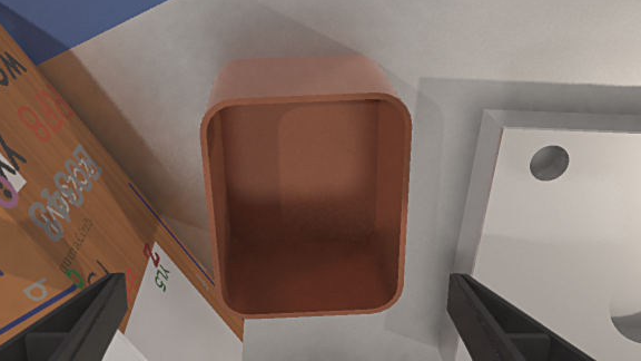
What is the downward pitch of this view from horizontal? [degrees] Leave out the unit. 64
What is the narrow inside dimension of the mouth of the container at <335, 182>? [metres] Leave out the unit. 0.049
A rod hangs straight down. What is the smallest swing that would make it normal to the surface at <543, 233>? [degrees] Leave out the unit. 0
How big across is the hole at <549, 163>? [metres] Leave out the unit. 0.012
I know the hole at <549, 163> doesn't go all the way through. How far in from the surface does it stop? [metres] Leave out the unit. 0.007
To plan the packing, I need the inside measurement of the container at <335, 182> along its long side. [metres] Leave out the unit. 0.062
